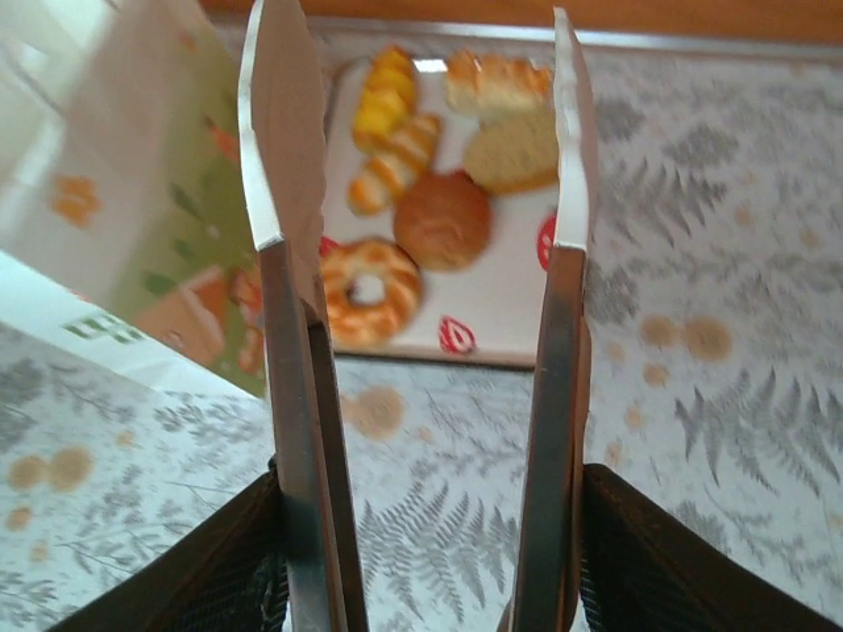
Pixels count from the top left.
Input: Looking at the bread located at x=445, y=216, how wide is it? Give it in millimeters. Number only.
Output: 91
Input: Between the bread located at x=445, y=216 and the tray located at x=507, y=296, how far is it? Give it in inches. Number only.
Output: 3.6
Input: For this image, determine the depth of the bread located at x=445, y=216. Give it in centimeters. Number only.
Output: 44.8
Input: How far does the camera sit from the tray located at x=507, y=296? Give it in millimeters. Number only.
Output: 466
